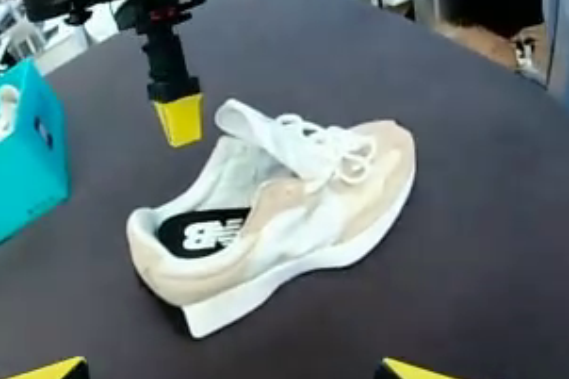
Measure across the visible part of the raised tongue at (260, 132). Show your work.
Physical size: about 9.3 cm
Edge pixels: (218, 107), (322, 169)
Size in pixels = sqrt((322 - 218)^2 + (169 - 107)^2) = 121 px
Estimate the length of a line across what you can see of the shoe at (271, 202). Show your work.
Physical size: about 21.1 cm
Edge pixels: (169, 305), (345, 129)
Size in pixels = sqrt((345 - 169)^2 + (305 - 129)^2) = 249 px
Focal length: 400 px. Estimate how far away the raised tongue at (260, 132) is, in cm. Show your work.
Depth = focal length * physical size / size in pixels = 400 * 9.3 / 121 = 30.7 cm
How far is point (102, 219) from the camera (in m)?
0.51
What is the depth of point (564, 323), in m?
0.24
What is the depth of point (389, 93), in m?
0.49
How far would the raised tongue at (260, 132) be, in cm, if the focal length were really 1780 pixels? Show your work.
Depth = focal length * physical size / size in pixels = 1780 * 9.3 / 121 = 136.8 cm
